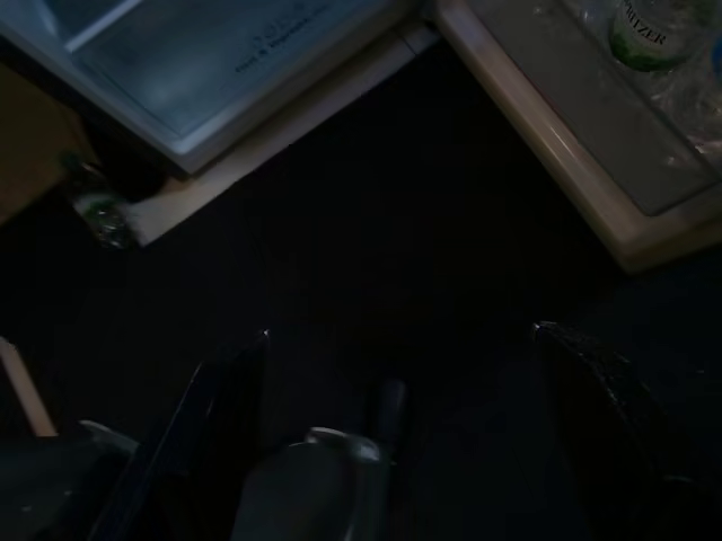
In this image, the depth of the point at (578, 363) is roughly 0.086 m.
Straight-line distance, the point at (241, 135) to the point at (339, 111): 0.160 m.
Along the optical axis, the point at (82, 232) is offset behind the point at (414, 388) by 0.138 m.
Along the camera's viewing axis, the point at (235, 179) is 0.746 m out.
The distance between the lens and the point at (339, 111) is 0.733 m.
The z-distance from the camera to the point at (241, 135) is 0.732 m.
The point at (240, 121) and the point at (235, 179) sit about 0.096 m from each other.
